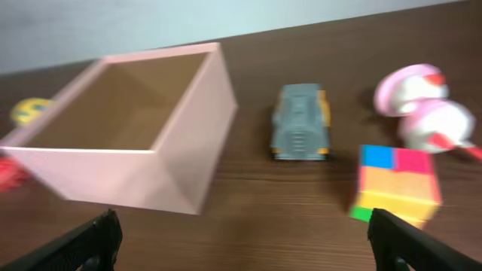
- What is the depth gap between the gripper fingertips and the multicoloured cube at column 397, row 178, along the approach direction only, in m?
- 0.086 m
- Which way should I jog the tool to line it up with the multicoloured cube at column 397, row 178, left or right?
- Right
